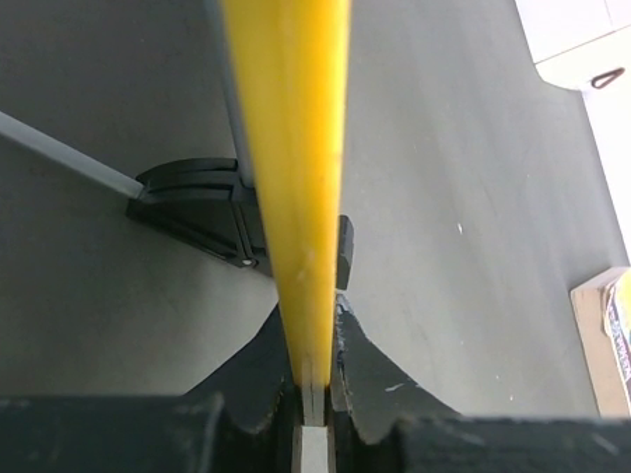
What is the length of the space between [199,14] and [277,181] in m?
0.157

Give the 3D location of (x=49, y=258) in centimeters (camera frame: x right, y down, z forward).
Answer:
(-6.7, 0.5, 13.6)

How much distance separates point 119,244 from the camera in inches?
5.97

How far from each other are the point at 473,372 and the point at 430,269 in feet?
0.214

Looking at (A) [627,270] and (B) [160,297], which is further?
(A) [627,270]

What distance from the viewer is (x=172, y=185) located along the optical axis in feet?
0.469

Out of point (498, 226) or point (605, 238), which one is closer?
point (498, 226)

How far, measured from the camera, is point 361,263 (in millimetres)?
240

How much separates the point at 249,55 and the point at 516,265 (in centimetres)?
37.3

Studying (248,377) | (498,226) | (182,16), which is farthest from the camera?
(498,226)

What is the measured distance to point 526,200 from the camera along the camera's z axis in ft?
1.442

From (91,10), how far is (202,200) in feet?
0.238

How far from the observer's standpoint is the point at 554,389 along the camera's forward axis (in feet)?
1.299

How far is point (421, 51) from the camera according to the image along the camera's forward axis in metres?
0.343

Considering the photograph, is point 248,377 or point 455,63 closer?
point 248,377

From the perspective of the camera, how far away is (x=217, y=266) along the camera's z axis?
0.178 m

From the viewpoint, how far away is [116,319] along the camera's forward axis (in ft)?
0.480

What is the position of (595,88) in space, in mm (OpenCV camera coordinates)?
(354, -187, 688)

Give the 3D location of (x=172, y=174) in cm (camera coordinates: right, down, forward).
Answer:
(-3.8, -1.7, 14.5)

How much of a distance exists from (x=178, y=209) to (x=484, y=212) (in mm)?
269

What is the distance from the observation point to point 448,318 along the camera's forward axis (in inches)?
11.50

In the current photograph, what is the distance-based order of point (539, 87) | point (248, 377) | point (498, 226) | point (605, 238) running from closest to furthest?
point (248, 377), point (498, 226), point (539, 87), point (605, 238)

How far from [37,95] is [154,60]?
0.044 metres
